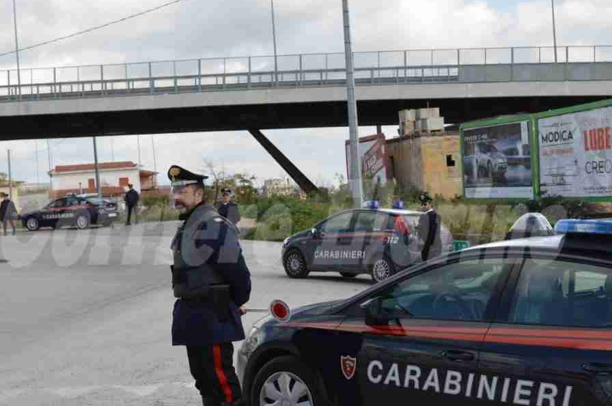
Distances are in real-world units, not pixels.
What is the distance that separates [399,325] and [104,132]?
49107 mm

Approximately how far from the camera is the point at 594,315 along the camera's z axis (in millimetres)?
4891

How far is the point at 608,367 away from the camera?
4.66 metres

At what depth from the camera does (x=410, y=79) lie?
4545cm

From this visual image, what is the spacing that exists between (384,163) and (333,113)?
696 centimetres

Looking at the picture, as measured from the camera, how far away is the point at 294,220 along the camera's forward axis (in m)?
32.4

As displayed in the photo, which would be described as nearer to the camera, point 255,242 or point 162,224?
point 255,242

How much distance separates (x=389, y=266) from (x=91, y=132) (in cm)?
3885

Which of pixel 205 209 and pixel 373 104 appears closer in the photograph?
pixel 205 209

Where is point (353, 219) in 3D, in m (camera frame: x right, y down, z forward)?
(0.86, 0.30, 16.84)

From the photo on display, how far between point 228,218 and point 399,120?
1200 inches

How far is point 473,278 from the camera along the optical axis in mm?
5465

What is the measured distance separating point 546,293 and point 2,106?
4495 centimetres

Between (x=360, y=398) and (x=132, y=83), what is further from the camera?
(x=132, y=83)

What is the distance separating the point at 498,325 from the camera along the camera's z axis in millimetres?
5162

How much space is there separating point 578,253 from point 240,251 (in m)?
2.07

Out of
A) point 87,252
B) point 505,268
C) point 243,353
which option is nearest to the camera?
point 505,268

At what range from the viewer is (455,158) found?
145 ft

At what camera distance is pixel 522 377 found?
496cm

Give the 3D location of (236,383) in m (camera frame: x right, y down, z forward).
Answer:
(-0.43, 1.12, 5.73)

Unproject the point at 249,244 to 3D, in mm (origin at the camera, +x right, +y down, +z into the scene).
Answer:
(-1752, 1295, 28878)

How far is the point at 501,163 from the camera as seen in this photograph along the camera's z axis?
31.3 m

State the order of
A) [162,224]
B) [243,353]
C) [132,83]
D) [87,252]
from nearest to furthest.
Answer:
1. [243,353]
2. [87,252]
3. [162,224]
4. [132,83]
